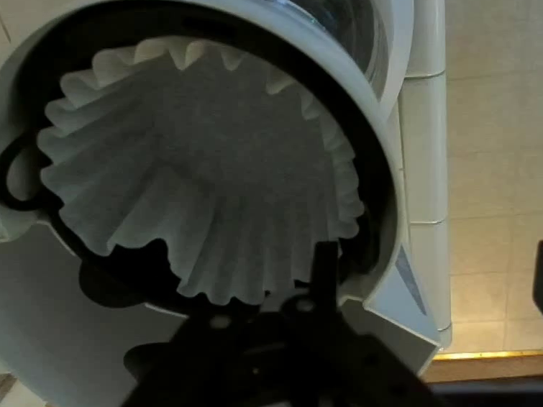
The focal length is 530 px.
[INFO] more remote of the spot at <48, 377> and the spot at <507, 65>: the spot at <507, 65>
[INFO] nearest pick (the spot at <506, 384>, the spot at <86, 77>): the spot at <86, 77>
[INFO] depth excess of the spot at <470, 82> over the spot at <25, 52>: 1.17 m
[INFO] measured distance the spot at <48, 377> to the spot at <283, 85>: 0.19 m
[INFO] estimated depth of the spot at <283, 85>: 0.17 m
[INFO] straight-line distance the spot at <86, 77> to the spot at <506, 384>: 2.09 m
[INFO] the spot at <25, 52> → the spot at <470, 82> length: 1.35 m
